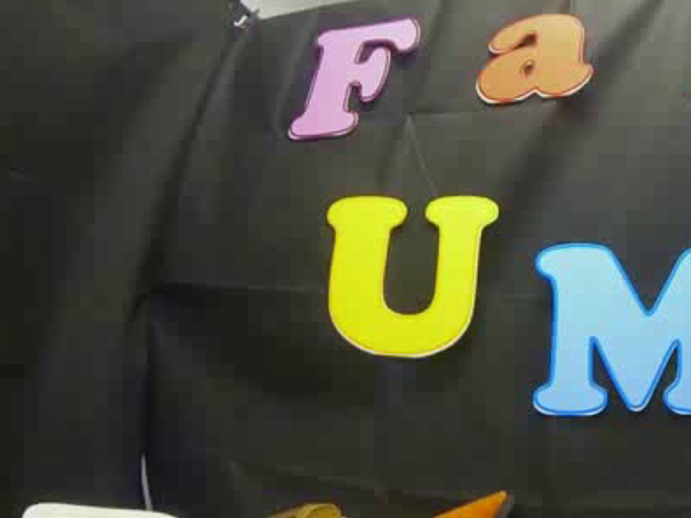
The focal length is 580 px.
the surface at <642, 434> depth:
75.3 cm
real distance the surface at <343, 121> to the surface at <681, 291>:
83.5 cm
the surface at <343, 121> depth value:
125.4 cm
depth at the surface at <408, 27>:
126.6 cm
